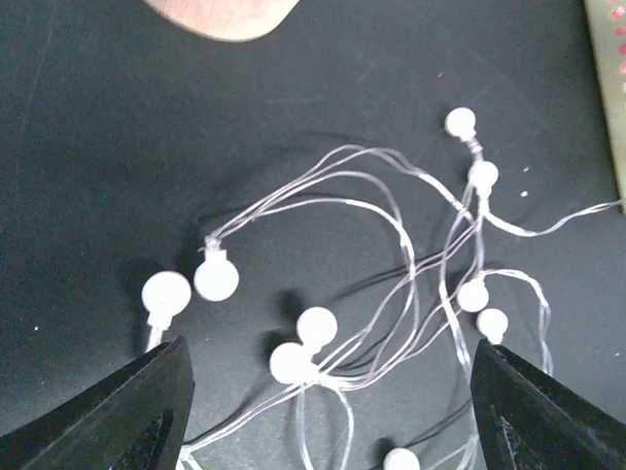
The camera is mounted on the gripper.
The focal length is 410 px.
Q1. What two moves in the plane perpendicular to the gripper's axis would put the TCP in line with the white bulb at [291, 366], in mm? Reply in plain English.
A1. Aligning the claw with the white bulb at [291, 366] in the tool frame takes 17 millimeters to the left and 48 millimeters down.

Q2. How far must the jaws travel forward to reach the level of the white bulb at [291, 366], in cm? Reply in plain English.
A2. Along where the gripper points, the separation between its tips and the white bulb at [291, 366] is 4.7 centimeters.

